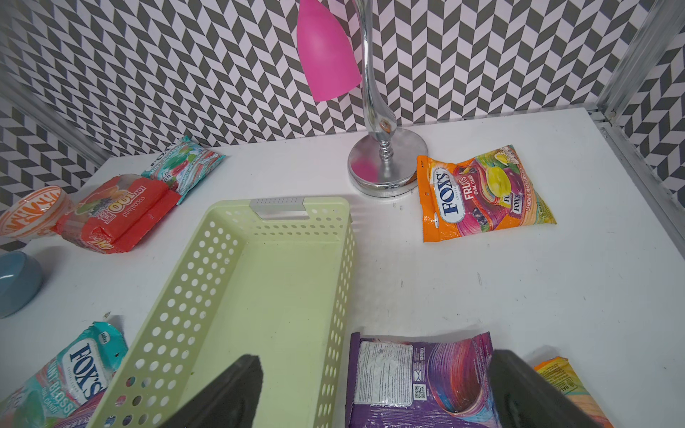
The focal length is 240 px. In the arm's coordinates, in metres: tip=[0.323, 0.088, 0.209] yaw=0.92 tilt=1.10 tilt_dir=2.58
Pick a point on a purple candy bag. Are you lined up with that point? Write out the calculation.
Purple candy bag: at (415, 384)
Going straight down, the gripper lands at: (396, 392)
Offset right in the image ≈ 0.020 m
Offset up in the image ≈ 0.007 m
Image right, in the arm's axes = (cos(yaw), sin(yaw)) = (cos(0.92), sin(0.92)) = (0.606, 0.796)
Image up, in the arm's axes = (-sin(yaw), cos(yaw)) = (-0.796, 0.606)
Move = offset right * image right + offset up * image up = 0.020 * (0.606, 0.796) + 0.007 * (-0.796, 0.606) = (0.007, 0.020) m
Target = tip + move = (0.323, 0.088) + (0.007, 0.020) = (0.330, 0.108) m
Length of the move = sqrt(0.007^2 + 0.020^2) = 0.021 m
Lined up (within 0.02 m)? 0.021 >= 0.02, so no
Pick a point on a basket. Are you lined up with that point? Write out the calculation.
Basket: at (253, 295)
Going straight down, the gripper lands at: (396, 392)
Offset right in the image ≈ -0.195 m
Offset up in the image ≈ 0.108 m
Image right, in the arm's axes = (cos(yaw), sin(yaw)) = (cos(0.92), sin(0.92)) = (0.606, 0.796)
Image up, in the arm's axes = (-sin(yaw), cos(yaw)) = (-0.796, 0.606)
Move = offset right * image right + offset up * image up = -0.195 * (0.606, 0.796) + 0.108 * (-0.796, 0.606) = (-0.204, -0.090) m
Target = tip + move = (0.323, 0.088) + (-0.204, -0.090) = (0.119, -0.002) m
Length of the move = sqrt((-0.204)^2 + (-0.090)^2) = 0.223 m
Lined up (within 0.02 m)? 0.223 >= 0.02, so no
